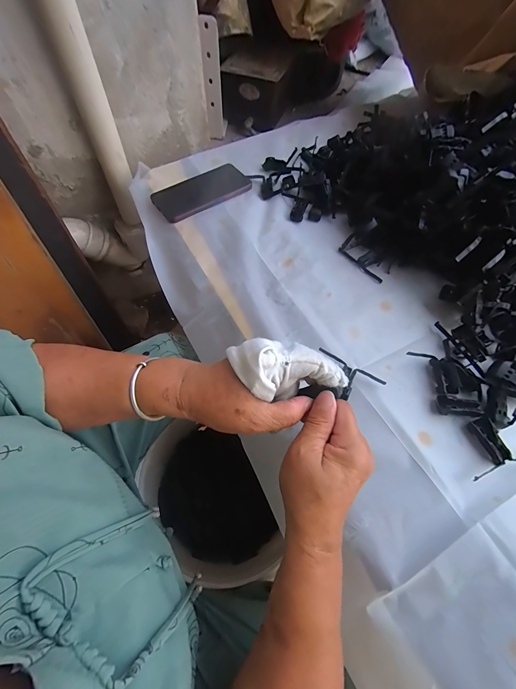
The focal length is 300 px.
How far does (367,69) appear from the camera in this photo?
863mm

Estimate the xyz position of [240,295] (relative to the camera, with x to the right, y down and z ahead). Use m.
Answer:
(-0.023, -0.067, 0.413)

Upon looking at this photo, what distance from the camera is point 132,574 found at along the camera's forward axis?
0.221m

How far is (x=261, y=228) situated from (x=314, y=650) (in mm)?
484

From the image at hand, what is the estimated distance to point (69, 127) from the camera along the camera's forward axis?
528mm

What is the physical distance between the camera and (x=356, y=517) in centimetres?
28.9

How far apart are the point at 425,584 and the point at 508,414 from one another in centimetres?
19.6

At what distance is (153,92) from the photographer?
0.528 m

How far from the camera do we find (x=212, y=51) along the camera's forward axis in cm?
55.2

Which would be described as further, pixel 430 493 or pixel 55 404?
pixel 430 493

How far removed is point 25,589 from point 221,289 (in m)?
0.337

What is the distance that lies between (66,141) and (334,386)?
0.642m

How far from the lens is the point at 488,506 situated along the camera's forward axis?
291 millimetres

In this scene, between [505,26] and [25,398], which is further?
[505,26]

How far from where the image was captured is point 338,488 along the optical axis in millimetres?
219

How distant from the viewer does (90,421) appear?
292 millimetres

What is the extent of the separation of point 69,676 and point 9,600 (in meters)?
0.051

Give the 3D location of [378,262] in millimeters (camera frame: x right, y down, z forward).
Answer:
(180, -122, 451)

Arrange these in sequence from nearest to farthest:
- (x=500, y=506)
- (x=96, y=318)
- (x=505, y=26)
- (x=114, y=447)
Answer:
(x=500, y=506) < (x=114, y=447) < (x=505, y=26) < (x=96, y=318)

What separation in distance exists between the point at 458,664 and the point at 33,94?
2.764 feet

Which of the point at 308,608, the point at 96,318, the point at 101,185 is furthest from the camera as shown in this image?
the point at 96,318

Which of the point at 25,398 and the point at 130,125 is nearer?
the point at 25,398

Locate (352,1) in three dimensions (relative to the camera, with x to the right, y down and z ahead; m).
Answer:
(0.176, -0.641, 0.564)
